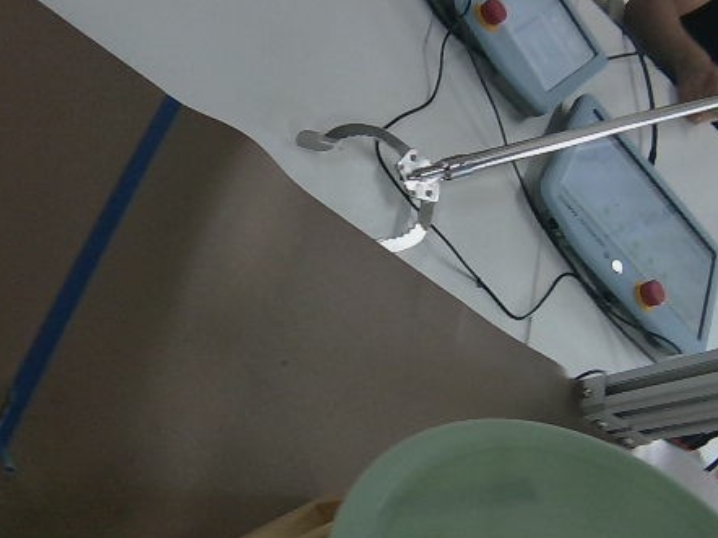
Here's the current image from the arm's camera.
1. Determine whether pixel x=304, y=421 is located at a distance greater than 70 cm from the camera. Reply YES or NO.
NO
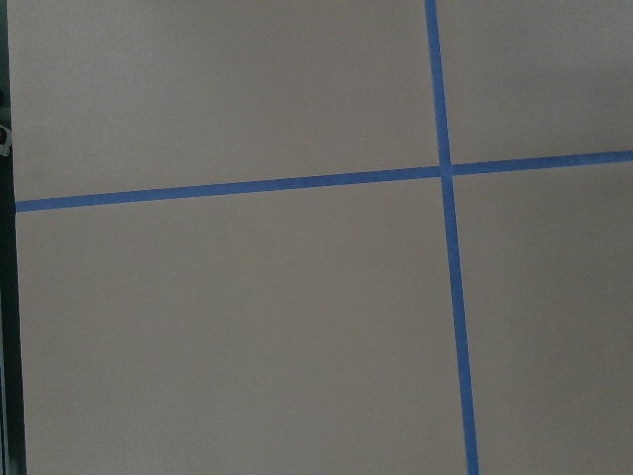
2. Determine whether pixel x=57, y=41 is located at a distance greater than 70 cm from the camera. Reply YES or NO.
NO
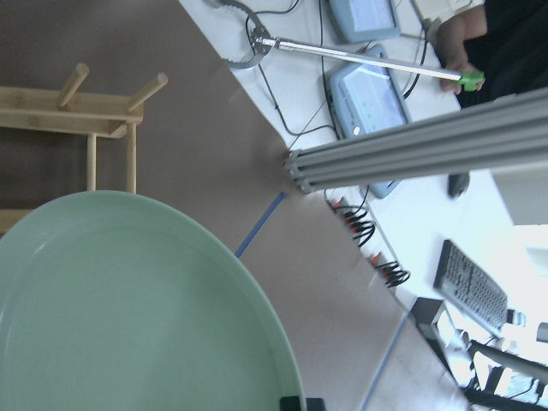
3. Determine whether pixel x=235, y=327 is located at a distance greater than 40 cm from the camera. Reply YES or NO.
NO
